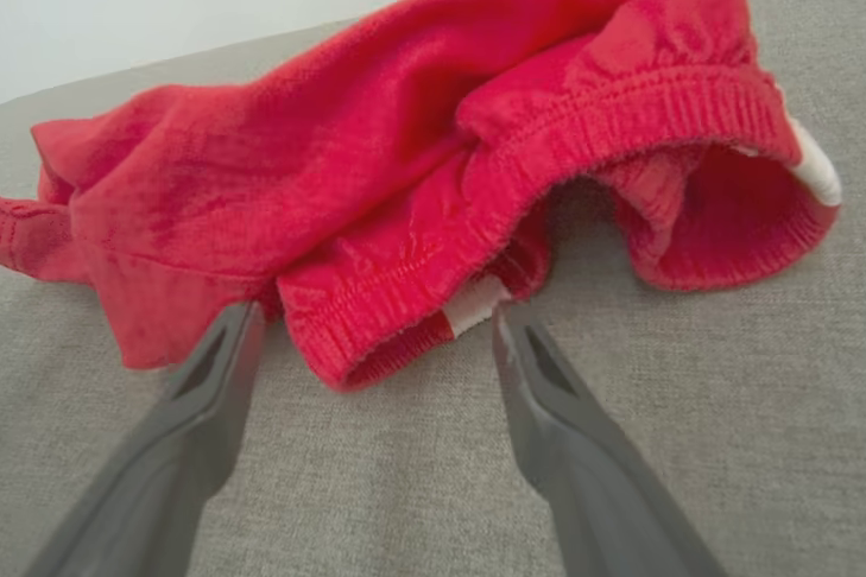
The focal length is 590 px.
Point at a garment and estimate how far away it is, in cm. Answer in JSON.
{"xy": [326, 189], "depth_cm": 14.3}
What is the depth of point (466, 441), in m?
0.145
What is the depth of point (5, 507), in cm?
18.4
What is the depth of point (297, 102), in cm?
13.8
